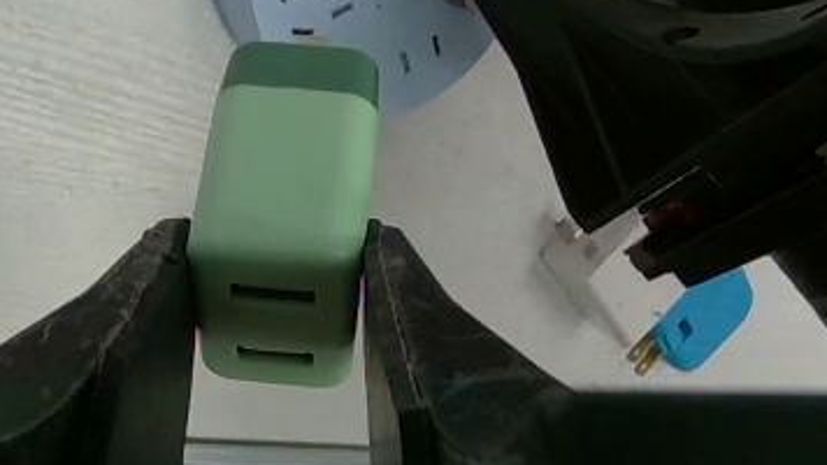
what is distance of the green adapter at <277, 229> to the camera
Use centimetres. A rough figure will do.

13 cm.

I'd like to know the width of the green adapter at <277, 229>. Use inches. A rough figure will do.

1 in.

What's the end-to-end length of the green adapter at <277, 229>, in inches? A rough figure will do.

2 in.

